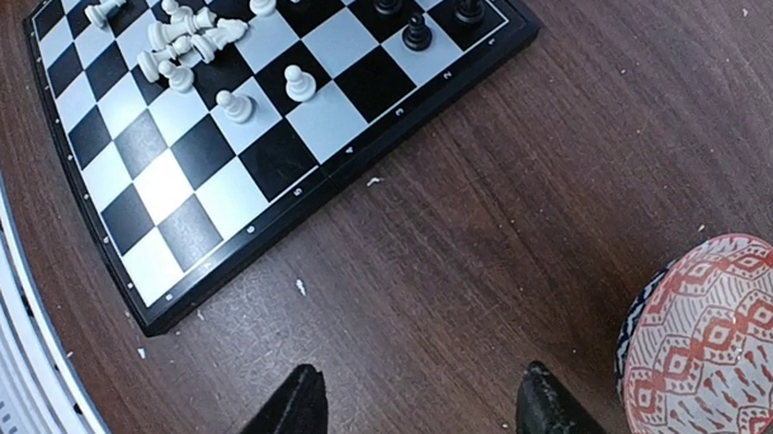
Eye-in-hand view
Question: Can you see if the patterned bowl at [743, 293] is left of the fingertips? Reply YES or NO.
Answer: NO

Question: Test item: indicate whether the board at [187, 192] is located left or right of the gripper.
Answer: left

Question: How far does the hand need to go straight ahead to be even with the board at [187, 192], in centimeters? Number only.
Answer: 12.2

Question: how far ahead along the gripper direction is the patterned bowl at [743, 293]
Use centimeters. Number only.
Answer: 7.4

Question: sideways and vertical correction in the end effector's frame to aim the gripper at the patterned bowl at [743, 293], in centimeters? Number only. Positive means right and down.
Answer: [18.2, 5.8]

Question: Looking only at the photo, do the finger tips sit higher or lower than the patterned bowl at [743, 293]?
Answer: lower

